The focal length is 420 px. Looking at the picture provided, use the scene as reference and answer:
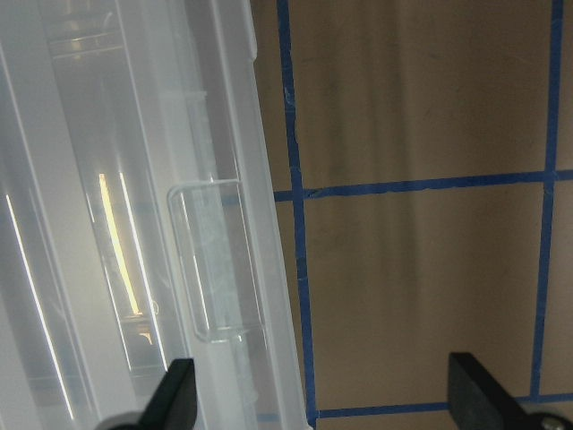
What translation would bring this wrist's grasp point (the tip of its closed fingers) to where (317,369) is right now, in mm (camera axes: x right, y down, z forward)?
(19, 103, 277)

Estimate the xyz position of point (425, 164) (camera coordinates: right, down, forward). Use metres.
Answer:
(0.128, -0.048, 0.386)

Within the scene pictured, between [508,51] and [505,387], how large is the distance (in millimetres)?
339

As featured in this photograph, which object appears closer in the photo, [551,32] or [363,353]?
[551,32]

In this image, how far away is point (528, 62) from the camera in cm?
36.5

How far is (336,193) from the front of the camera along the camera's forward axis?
0.393 meters

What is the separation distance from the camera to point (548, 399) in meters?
0.446

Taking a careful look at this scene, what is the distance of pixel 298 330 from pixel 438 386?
6.44 inches

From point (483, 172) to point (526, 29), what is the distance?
0.127m

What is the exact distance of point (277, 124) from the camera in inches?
14.89

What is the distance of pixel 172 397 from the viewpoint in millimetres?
120

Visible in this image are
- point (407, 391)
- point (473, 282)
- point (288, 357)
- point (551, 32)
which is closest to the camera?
point (288, 357)

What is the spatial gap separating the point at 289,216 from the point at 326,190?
0.043 meters

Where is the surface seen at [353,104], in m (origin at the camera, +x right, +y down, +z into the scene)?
(0.059, -0.101, 0.374)

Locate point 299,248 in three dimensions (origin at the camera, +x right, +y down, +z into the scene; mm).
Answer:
(12, 31, 406)

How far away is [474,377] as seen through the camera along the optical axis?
0.413ft

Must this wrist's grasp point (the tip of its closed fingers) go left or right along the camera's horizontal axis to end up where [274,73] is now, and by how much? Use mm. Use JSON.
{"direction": "left", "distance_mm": 24}

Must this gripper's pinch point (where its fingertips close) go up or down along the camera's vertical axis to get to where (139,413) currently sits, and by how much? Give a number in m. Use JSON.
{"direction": "down", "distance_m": 0.113}

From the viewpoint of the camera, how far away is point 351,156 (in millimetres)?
385

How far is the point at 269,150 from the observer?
0.384 m

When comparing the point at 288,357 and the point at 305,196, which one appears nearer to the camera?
the point at 288,357

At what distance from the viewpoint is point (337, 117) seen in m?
0.377

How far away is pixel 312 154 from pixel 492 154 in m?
0.166

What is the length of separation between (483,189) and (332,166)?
0.475 ft

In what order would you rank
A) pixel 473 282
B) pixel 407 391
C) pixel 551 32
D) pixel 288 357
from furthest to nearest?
pixel 407 391
pixel 473 282
pixel 551 32
pixel 288 357

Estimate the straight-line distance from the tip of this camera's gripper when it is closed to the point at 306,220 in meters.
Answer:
0.245

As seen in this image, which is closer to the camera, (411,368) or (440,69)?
(440,69)
